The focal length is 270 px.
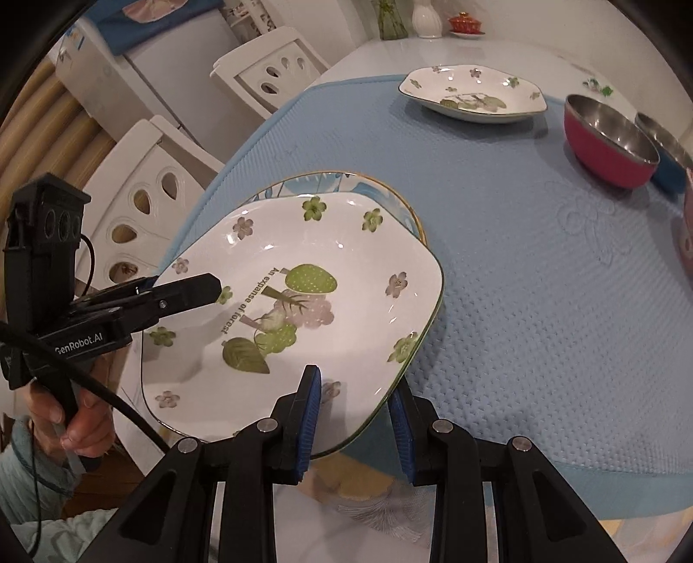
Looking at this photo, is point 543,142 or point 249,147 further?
point 249,147

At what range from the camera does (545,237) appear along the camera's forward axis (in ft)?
0.520

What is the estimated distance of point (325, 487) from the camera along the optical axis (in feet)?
0.475

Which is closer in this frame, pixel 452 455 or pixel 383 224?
pixel 452 455

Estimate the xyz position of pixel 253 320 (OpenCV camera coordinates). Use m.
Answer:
(-0.063, 0.009, 0.170)

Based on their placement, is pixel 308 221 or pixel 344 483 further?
pixel 308 221

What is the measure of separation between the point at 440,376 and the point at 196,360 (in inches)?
6.34

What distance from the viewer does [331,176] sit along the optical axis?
193 mm

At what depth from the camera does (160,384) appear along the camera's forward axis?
0.150 m

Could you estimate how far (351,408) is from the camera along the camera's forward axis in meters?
0.111

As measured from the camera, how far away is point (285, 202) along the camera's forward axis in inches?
7.74

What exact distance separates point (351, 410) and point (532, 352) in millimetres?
117

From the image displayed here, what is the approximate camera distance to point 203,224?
11.32 inches

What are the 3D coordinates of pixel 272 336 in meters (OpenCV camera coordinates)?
(-0.048, 0.019, 0.162)

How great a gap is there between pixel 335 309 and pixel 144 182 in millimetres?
431

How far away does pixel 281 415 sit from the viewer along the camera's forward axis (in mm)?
86

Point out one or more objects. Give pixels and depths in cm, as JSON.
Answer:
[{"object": "blue-matted tabletop", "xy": [519, 282], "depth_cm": 15.5}]

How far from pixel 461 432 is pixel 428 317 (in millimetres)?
60
